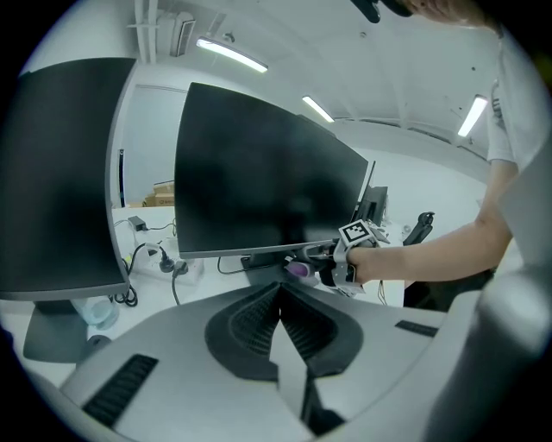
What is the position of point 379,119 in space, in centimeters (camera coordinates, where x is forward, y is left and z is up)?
(249.6, -280.5, 273.4)

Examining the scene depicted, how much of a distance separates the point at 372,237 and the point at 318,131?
277 mm

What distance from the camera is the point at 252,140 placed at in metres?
0.216

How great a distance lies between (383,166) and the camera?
2981 mm

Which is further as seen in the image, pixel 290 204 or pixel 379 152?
pixel 379 152

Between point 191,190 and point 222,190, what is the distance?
0.053 m

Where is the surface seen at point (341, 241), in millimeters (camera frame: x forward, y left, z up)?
(287, -151, -53)

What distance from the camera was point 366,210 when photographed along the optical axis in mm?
1083

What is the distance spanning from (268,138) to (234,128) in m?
0.067

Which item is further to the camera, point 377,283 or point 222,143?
point 377,283

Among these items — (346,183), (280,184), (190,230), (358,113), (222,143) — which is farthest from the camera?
(358,113)

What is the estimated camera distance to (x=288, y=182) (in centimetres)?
28.4

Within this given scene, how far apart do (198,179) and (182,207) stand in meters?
0.058

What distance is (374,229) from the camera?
1257 mm

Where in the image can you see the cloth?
(297, 270)

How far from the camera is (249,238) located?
0.290 m

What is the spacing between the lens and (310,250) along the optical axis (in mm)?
347

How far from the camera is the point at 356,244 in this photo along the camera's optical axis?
0.269m
